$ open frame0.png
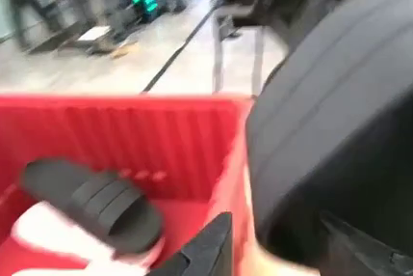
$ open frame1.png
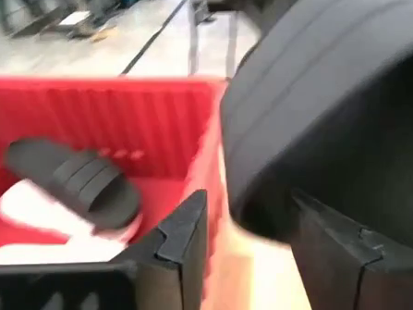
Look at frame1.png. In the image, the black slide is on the left.
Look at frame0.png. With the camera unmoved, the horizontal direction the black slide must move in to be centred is right.
